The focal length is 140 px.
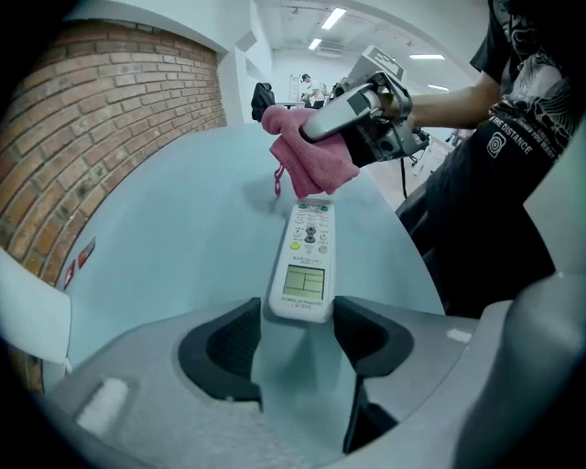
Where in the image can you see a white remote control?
(307, 261)

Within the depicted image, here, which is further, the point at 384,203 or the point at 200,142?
the point at 200,142

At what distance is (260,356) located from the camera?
0.08m

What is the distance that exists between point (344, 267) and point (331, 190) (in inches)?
3.00

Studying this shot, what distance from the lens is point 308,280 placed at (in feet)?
0.34

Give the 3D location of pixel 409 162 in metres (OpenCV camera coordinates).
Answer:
(2.353, -1.406, 2.227)

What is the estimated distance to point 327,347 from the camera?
8.6cm

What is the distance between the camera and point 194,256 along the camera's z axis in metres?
0.13

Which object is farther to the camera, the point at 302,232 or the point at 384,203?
the point at 384,203

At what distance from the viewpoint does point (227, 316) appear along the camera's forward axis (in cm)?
5.8

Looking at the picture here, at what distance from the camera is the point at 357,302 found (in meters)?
0.07

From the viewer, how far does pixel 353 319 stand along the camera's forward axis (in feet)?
0.21

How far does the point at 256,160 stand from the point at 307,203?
0.663 feet

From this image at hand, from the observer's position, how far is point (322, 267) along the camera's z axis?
0.11 meters

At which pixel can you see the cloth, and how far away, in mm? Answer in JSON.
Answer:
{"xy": [307, 151], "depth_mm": 118}

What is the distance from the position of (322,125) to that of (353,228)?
0.386ft

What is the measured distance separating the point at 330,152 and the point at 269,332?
0.17 meters

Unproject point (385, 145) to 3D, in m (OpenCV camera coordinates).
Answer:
(0.112, -0.107, 0.140)
